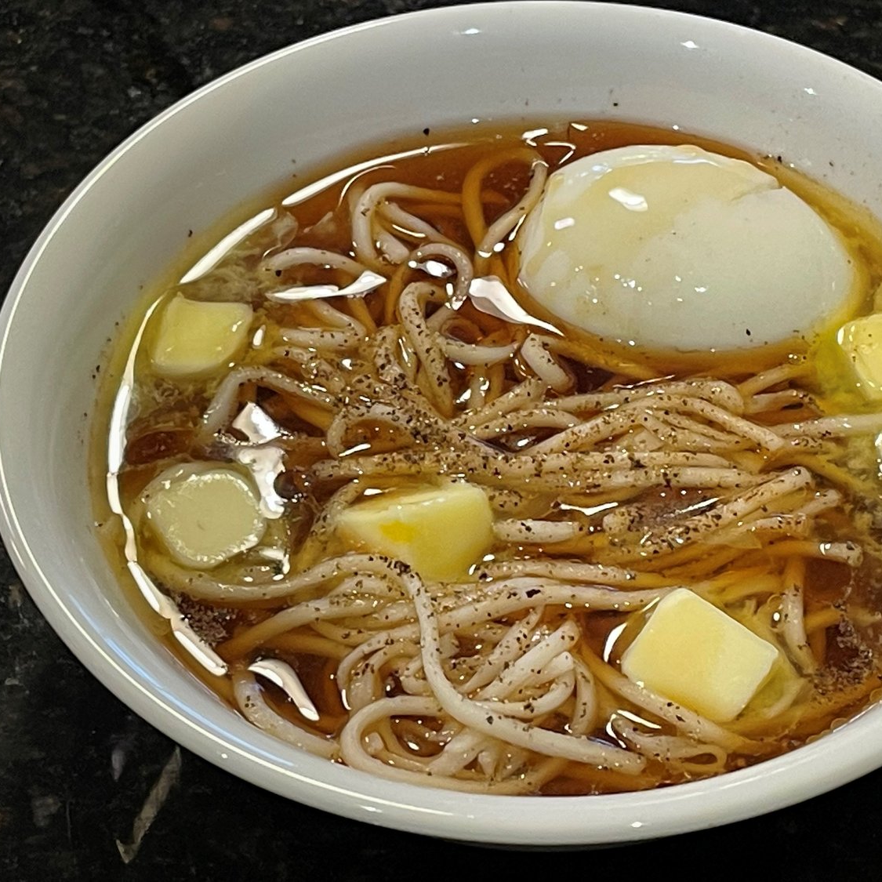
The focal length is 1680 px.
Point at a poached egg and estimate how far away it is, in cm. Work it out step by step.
Pixel: (682, 253)
Opposite edges: (522, 230), (856, 274)
Size in the image = √((856 - 522)² + (274 - 230)²) = 337 px
True size ≈ 6.1 cm
Distance = focal length × true size / size in the image = 1680 × 6.1 / 337 = 30.4 cm
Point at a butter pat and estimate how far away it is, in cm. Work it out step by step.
Pixel: (698, 656)
Opposite edges: (640, 634), (764, 681)
Size in the image = √((764 - 640)² + (681 - 634)²) = 133 px
True size ≈ 2.1 cm
Distance = focal length × true size / size in the image = 1680 × 2.1 / 133 = 26.5 cm
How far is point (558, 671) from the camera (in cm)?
26.8
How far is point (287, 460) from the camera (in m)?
0.29
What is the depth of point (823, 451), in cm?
29.5
